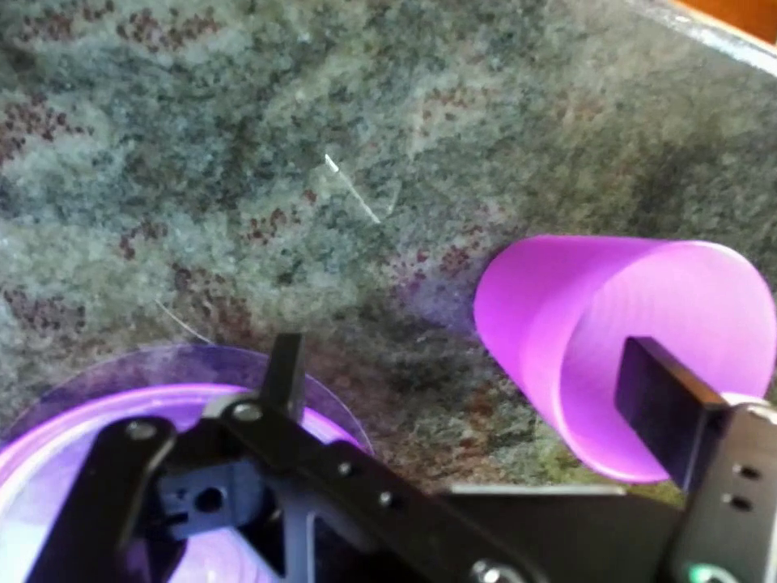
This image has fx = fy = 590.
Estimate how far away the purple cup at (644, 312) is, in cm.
16.9
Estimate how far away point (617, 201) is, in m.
0.26
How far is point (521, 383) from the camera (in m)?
0.20
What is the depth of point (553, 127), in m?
0.24
